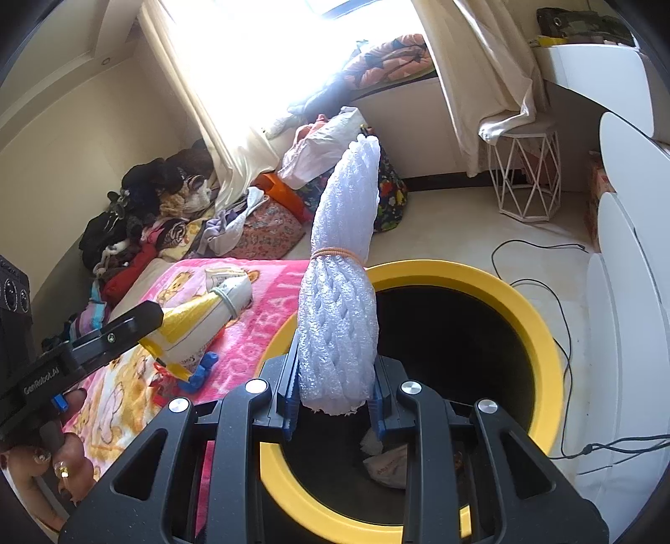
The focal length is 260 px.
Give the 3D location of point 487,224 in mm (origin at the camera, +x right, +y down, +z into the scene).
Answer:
(688, -221, 985)

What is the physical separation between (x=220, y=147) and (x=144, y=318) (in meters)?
1.807

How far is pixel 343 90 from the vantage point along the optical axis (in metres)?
1.131

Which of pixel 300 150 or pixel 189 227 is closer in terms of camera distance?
pixel 300 150

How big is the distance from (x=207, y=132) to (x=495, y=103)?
1765 millimetres

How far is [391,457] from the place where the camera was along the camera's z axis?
0.987 ft

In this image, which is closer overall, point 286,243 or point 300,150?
point 300,150

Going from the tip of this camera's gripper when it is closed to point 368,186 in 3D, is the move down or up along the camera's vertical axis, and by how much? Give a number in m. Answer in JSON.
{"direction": "up", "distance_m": 0.083}

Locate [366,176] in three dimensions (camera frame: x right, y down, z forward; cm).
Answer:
(1.8, -5.3, 13.0)

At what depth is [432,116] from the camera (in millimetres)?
1040

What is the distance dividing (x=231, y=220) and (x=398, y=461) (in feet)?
4.737

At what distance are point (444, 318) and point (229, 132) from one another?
1847 mm

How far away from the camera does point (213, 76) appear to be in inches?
50.69

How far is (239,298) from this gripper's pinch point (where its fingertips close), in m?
0.089

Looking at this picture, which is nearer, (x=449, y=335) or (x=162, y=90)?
(x=449, y=335)

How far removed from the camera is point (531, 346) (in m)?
0.157

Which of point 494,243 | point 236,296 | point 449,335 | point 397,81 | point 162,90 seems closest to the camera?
point 236,296

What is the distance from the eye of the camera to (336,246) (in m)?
0.123

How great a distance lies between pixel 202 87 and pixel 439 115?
1572mm

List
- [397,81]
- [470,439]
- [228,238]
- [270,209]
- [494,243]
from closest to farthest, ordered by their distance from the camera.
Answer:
[470,439] → [494,243] → [397,81] → [228,238] → [270,209]

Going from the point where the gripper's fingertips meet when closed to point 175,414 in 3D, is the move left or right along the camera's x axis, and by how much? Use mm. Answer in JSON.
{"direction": "left", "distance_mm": 49}

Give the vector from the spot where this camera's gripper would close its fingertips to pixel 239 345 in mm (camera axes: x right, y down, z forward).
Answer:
(-141, 70, 228)

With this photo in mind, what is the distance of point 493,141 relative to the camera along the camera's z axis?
0.756 m

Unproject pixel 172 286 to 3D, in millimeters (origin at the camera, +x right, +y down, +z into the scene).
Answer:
(-534, 40, 733)

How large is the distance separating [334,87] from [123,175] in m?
2.139

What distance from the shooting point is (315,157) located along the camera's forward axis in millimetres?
1050

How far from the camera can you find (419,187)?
4.568 feet
